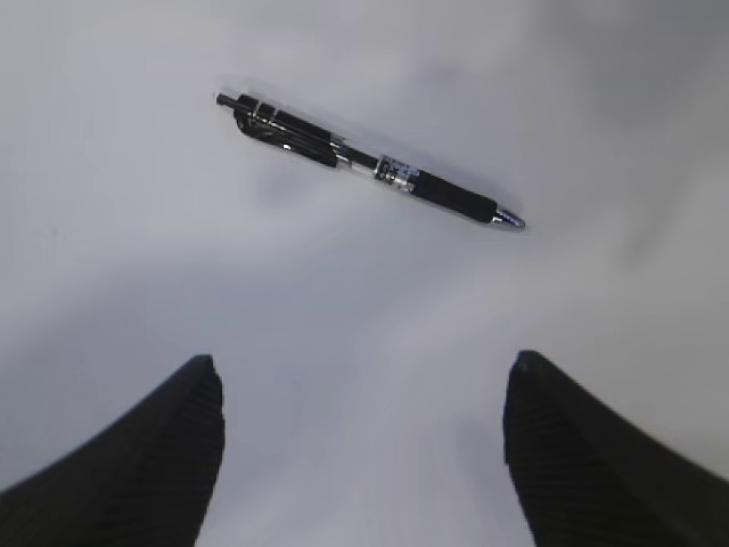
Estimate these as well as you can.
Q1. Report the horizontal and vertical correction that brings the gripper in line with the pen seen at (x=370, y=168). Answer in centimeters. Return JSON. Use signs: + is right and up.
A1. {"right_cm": 0.7, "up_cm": 0.5}

